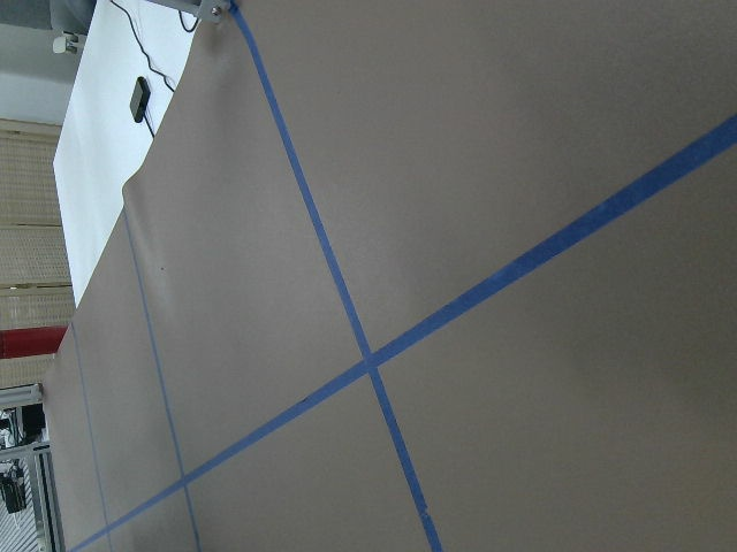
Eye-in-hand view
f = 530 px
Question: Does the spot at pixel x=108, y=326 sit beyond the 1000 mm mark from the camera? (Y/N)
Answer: N

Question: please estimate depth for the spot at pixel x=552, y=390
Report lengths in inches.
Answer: Around 11 in

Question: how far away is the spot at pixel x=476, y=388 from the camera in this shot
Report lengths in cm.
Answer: Around 31 cm

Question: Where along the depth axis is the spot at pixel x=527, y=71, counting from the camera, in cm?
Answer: Around 27 cm

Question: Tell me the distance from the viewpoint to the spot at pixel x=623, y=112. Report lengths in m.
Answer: Around 0.24 m

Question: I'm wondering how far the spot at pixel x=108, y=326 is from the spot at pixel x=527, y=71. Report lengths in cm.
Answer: Around 79 cm

